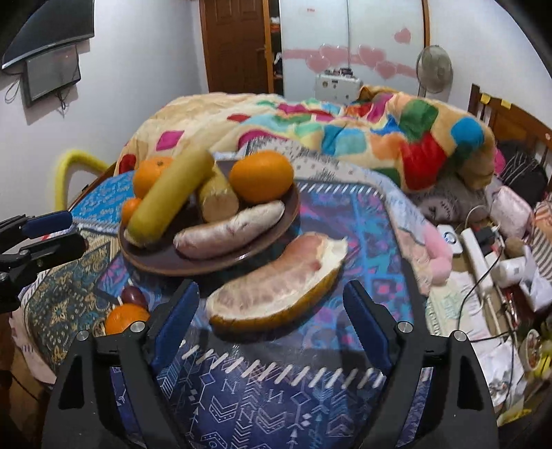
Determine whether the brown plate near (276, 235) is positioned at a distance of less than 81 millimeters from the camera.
No.

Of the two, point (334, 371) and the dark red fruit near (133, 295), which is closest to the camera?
Point (334, 371) is closer.

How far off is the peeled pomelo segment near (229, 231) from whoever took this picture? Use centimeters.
That's 15.3 centimeters.

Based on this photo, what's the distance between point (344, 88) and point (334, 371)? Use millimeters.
Best guess: 1740 millimeters.

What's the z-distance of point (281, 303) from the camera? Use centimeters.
Roughly 12.1 centimeters.

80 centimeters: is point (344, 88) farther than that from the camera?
Yes.

